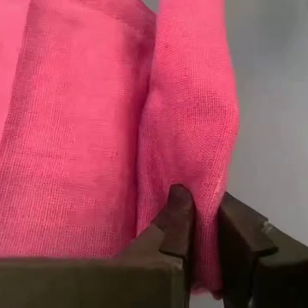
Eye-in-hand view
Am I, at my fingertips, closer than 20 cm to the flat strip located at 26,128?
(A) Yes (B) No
A
